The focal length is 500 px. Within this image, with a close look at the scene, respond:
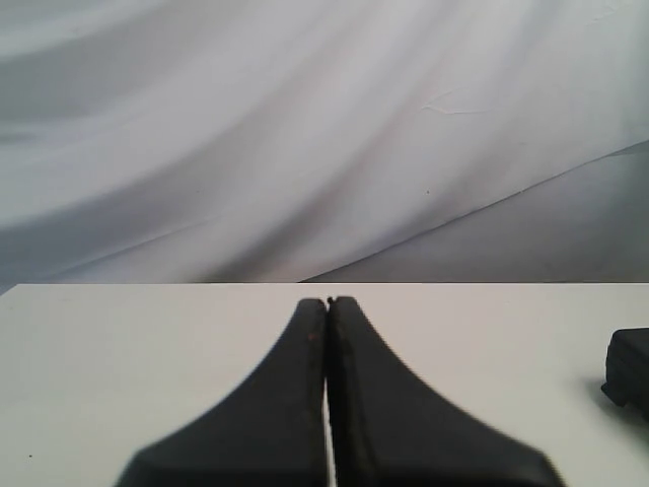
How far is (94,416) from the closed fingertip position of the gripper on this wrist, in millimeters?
419

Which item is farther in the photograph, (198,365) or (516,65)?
(516,65)

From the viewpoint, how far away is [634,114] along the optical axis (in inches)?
34.95

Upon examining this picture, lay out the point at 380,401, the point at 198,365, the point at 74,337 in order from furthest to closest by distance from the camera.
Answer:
the point at 74,337 > the point at 198,365 > the point at 380,401

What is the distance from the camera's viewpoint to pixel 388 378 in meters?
0.080

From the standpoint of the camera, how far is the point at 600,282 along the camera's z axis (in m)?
1.007

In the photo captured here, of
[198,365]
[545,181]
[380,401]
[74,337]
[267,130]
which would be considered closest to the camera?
[380,401]

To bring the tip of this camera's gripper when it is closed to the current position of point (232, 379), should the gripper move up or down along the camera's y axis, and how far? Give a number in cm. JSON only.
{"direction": "down", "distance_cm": 12.6}

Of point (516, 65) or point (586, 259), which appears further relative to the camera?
point (586, 259)

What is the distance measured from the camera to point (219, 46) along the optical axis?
772mm

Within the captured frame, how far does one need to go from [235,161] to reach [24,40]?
350mm

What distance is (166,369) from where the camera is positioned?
519 mm

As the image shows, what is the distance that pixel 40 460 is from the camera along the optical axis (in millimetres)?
405

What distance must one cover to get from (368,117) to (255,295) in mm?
357

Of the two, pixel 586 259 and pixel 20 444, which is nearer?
pixel 20 444

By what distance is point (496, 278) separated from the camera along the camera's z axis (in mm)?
985

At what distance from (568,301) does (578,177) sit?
35.9cm

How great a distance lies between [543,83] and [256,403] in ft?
2.979

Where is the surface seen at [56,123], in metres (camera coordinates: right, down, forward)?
(-0.411, -0.151, 0.778)

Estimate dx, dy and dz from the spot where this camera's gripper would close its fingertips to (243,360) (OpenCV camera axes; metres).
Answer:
(-0.086, 0.116, 0.412)

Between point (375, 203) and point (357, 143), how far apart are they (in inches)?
4.59

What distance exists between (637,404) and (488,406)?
0.410ft

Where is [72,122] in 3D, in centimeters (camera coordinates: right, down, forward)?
(-38.8, -15.3, 78.1)

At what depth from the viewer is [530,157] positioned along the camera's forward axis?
0.899 meters

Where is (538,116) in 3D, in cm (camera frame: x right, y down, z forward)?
(37.5, -18.2, 87.2)

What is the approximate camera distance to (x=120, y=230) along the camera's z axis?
84.5 centimetres

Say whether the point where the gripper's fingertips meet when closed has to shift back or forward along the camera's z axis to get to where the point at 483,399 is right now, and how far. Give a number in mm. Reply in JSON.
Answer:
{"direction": "forward", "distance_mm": 344}
